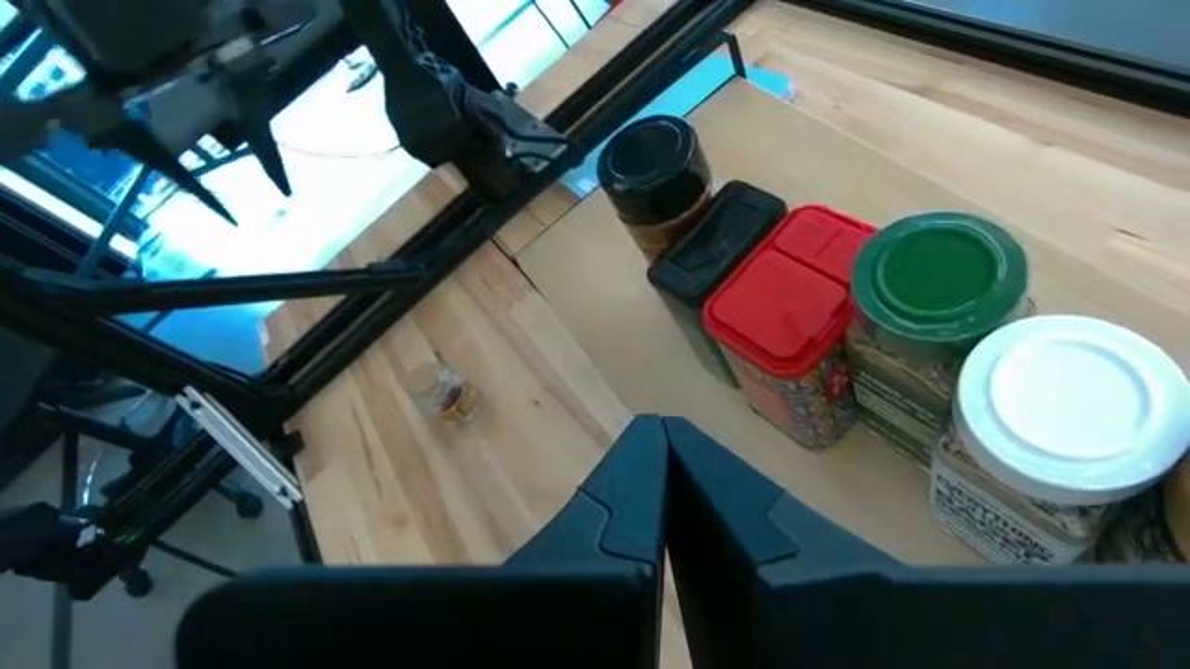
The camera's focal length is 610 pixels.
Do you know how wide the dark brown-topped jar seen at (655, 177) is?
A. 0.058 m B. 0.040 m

B. 0.040 m

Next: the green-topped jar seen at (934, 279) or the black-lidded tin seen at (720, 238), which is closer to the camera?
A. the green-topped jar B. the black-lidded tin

A. the green-topped jar

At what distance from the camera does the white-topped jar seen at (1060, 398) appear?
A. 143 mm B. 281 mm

A. 143 mm

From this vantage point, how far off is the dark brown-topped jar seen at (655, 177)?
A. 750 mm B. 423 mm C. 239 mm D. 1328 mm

C. 239 mm

